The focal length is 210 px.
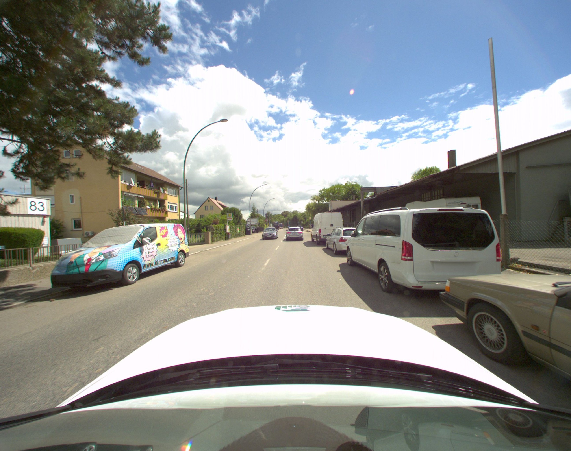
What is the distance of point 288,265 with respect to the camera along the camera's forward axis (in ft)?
26.4

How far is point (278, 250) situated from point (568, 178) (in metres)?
16.7

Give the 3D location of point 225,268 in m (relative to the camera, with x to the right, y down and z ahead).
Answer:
(-2.37, 1.62, 7.95)

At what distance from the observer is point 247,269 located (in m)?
7.52

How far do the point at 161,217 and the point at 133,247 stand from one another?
31684 mm

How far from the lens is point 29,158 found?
6834 millimetres

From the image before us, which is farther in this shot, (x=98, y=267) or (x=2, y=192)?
(x=2, y=192)

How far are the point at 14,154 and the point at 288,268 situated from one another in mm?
9695

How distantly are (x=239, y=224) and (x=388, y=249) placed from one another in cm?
3139

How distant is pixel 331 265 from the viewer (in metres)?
7.99

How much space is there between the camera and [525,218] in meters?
11.9

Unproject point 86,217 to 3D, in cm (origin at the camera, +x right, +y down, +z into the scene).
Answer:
(-2322, -74, 2444)

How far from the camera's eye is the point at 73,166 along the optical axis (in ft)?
23.0

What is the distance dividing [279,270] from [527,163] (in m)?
15.1

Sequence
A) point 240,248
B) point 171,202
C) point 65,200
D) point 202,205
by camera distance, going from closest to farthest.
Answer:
point 240,248, point 65,200, point 171,202, point 202,205

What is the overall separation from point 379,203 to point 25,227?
3623 centimetres

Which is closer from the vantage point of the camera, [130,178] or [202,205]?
[130,178]

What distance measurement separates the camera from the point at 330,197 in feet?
233

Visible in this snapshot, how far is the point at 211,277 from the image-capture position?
657 centimetres

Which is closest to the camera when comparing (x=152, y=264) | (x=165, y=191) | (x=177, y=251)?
(x=152, y=264)

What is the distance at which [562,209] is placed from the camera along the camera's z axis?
38.8 ft

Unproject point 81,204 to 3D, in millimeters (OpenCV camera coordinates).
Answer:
(-23829, -2237, 24434)
